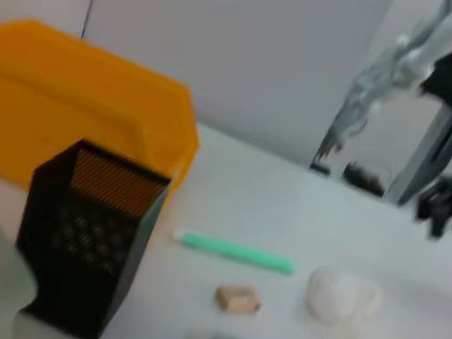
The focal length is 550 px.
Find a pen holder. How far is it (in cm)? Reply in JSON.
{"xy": [95, 204], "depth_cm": 32.5}
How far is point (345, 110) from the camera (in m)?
2.052
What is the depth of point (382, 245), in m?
0.649
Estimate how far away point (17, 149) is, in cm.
49.2
